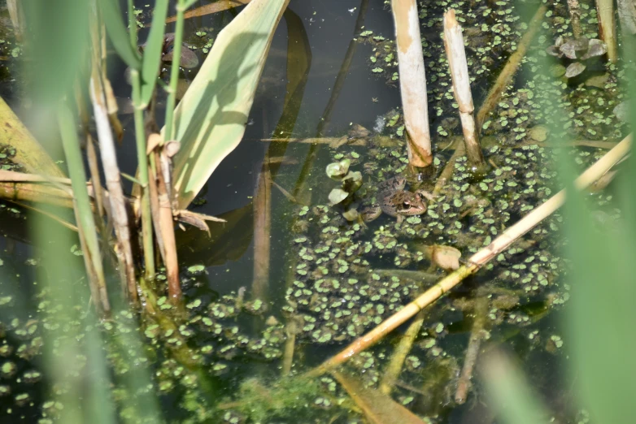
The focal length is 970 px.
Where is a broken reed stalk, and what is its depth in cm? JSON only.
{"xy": [113, 181], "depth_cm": 67.4}
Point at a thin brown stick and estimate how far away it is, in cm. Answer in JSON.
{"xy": [474, 260], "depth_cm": 75.2}
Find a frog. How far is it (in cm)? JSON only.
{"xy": [397, 201], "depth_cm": 85.4}
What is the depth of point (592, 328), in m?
0.38
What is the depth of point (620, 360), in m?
0.38
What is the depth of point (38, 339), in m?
0.74
